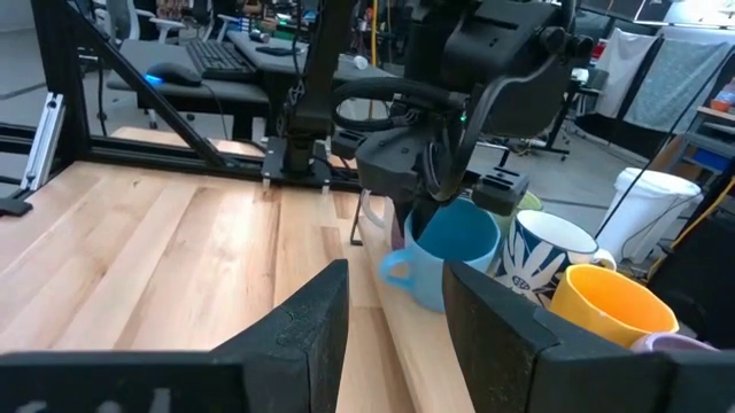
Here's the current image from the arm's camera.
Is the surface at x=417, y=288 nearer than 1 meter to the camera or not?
Yep.
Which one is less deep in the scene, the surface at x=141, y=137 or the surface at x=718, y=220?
The surface at x=141, y=137.
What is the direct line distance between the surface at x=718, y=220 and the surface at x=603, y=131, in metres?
3.29 meters.
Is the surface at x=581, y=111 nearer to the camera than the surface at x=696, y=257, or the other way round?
The surface at x=696, y=257.
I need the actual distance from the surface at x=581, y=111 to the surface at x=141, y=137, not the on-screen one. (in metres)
5.18 meters.
